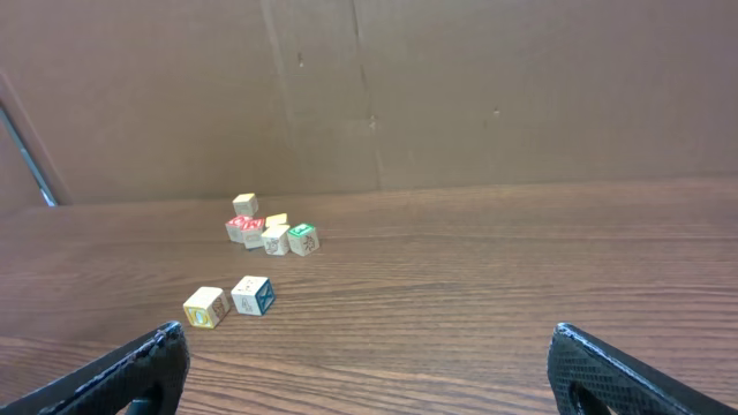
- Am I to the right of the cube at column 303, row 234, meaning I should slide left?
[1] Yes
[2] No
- 1
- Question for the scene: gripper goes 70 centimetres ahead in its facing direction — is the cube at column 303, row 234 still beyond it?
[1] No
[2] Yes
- 1
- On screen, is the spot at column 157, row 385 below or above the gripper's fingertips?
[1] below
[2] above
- 1
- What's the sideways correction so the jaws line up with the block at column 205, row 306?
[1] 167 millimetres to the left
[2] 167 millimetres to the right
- 1
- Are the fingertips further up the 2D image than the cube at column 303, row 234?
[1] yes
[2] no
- 2
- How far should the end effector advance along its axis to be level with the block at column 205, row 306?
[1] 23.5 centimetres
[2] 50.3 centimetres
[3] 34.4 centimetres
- 1
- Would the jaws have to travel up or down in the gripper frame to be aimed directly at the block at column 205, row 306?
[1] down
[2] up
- 1
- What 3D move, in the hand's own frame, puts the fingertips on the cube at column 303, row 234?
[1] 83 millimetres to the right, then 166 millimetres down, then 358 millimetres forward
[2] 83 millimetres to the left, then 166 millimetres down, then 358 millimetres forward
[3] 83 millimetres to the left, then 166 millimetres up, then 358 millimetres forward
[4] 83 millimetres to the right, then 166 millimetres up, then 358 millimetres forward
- 2
